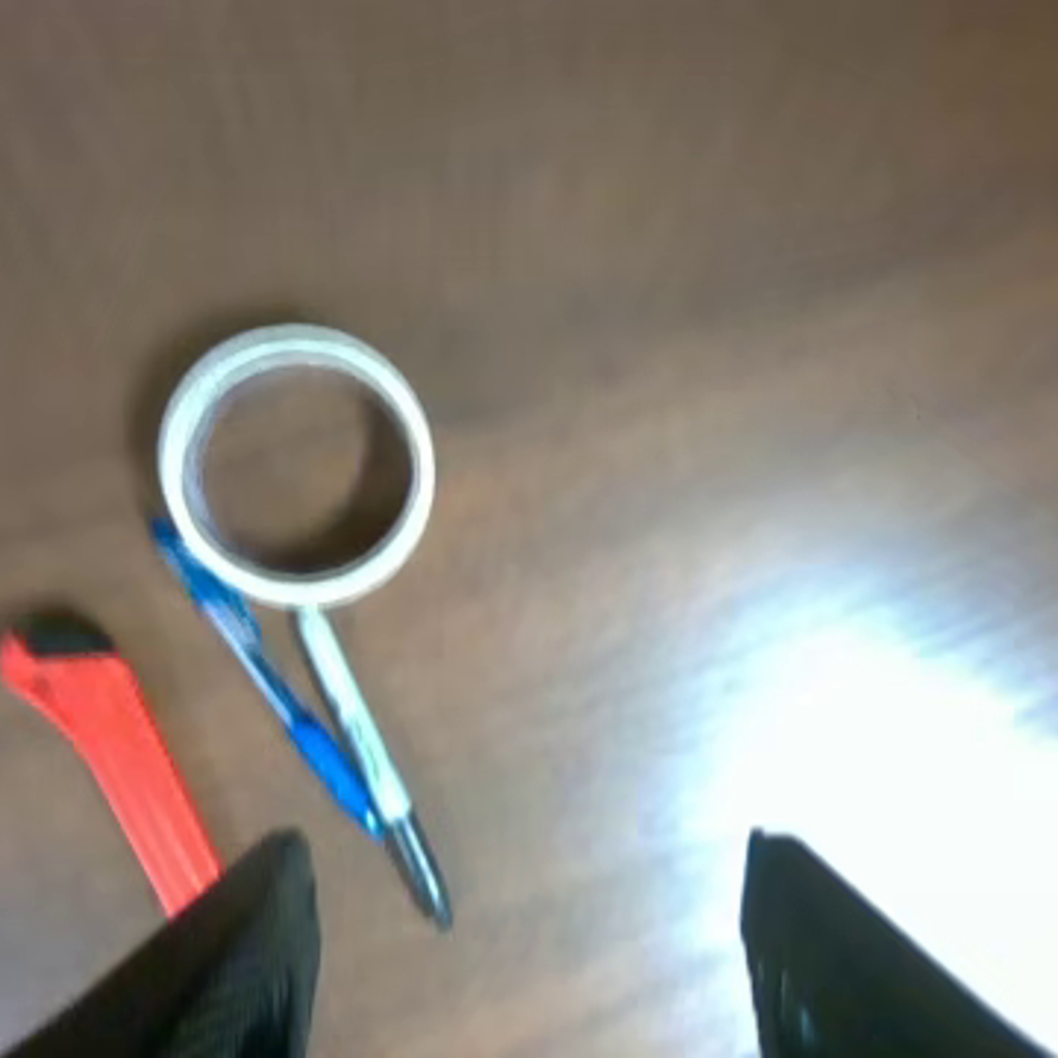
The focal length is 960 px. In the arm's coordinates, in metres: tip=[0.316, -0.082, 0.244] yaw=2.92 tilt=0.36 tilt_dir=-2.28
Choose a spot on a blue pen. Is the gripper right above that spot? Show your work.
Blue pen: at (213, 598)
Going straight down, the gripper lands at: (418, 544)
Error right in the image ≈ -0.072 m
Error up in the image ≈ -0.017 m
Image right, in the arm's axes = (cos(yaw), sin(yaw)) = (cos(2.92), sin(2.92)) = (-0.976, 0.220)
Image up, in the arm's axes = (-sin(yaw), cos(yaw)) = (-0.220, -0.976)
Move = error right * image right + error up * image up = -0.072 * (-0.976, 0.220) + (-0.017) * (-0.220, -0.976) = (0.074, 0.001) m
Target = tip + move = (0.316, -0.082) + (0.074, 0.001) = (0.390, -0.081) m
Length of the move = sqrt(0.074^2 + 0.001^2) = 0.074 m
Lined up (within 0.02 m)? 0.074 >= 0.02, so no
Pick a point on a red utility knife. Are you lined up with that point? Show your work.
Red utility knife: at (63, 665)
Going straight down, the gripper lands at: (418, 544)
Error right in the image ≈ -0.119 m
Error up in the image ≈ -0.037 m
Image right, in the arm's axes = (cos(yaw), sin(yaw)) = (cos(2.92), sin(2.92)) = (-0.976, 0.220)
Image up, in the arm's axes = (-sin(yaw), cos(yaw)) = (-0.220, -0.976)
Move = error right * image right + error up * image up = -0.119 * (-0.976, 0.220) + (-0.037) * (-0.220, -0.976) = (0.124, 0.010) m
Target = tip + move = (0.316, -0.082) + (0.124, 0.010) = (0.440, -0.072) m
Length of the move = sqrt(0.124^2 + 0.010^2) = 0.124 m
Lined up (within 0.02 m)? 0.124 >= 0.02, so no
